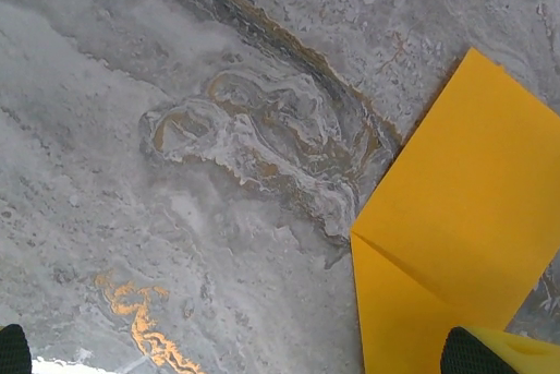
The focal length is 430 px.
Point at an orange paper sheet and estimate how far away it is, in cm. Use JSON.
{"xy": [461, 227], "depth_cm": 20.9}
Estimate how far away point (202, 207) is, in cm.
16.1
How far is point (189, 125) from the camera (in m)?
0.155
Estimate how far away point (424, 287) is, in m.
0.207
